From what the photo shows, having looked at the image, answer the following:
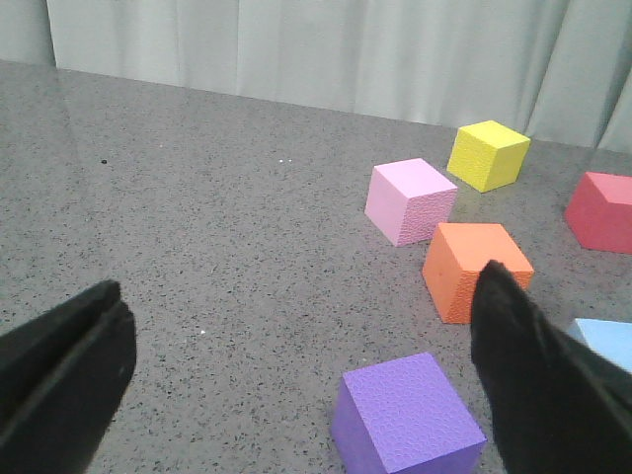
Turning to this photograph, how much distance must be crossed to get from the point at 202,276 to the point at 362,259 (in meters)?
0.149

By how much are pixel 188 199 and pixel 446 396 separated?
0.338m

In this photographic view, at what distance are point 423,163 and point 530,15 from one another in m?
0.299

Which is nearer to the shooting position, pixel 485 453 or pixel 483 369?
pixel 483 369

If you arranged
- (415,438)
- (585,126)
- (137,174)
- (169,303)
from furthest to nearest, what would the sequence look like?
(585,126)
(137,174)
(169,303)
(415,438)

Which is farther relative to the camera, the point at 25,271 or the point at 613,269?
the point at 613,269

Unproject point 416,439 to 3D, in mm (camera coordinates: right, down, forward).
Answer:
(52, 117, 255)

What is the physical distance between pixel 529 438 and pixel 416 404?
0.661 ft

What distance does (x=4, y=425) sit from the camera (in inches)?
2.43

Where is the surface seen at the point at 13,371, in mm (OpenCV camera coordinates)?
(-40, 20, 64)

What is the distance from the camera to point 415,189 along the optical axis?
0.461 metres

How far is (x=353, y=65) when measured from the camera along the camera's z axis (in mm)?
707

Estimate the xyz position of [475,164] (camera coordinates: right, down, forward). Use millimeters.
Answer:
(190, -61, 582)

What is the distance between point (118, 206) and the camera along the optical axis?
1.614 feet

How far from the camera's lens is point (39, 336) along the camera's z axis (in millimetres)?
70

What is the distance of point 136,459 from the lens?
0.290m

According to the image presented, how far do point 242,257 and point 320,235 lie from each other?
8.4 cm

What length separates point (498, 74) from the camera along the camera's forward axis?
0.686 metres

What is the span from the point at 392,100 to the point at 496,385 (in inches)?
26.45

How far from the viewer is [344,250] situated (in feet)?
1.544

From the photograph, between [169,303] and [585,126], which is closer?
[169,303]

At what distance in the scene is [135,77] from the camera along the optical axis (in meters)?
0.766

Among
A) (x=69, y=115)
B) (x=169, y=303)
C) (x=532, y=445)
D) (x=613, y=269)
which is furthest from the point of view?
(x=69, y=115)
